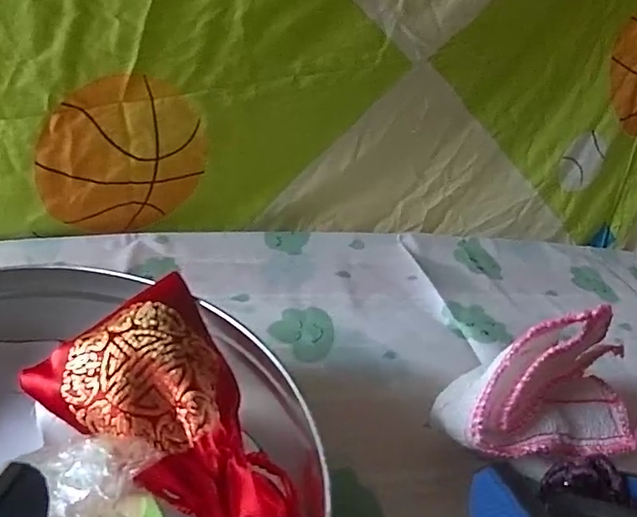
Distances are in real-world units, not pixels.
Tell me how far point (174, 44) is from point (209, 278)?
0.182 meters

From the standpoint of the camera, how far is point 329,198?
46.8 centimetres

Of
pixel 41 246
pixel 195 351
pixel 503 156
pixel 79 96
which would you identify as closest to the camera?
pixel 195 351

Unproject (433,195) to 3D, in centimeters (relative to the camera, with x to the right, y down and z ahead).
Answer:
(11.2, -6.2, 48.9)

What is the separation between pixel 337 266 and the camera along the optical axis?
1.374 ft

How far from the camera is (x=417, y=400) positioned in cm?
27.4

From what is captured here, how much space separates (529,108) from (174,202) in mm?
349

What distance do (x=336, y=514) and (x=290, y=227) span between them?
30.8 cm

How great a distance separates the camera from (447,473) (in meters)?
0.225

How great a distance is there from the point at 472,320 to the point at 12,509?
1.065ft

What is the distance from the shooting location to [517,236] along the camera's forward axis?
20.36 inches

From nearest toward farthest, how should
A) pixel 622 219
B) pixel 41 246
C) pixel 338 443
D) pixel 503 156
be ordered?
pixel 338 443
pixel 41 246
pixel 503 156
pixel 622 219

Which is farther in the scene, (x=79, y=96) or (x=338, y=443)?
(x=79, y=96)

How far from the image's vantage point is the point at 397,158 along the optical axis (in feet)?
1.513

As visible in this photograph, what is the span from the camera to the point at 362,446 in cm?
23.8

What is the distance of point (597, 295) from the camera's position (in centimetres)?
42.1

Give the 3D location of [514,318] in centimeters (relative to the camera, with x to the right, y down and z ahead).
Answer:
(15.0, 4.2, 36.7)

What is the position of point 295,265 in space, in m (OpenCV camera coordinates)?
(-0.018, 0.006, 0.413)

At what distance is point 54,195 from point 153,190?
3.40 inches

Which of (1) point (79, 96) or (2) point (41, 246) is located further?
(2) point (41, 246)

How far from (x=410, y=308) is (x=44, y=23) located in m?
0.348

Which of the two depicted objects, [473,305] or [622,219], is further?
[622,219]

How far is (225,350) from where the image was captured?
8.34 inches
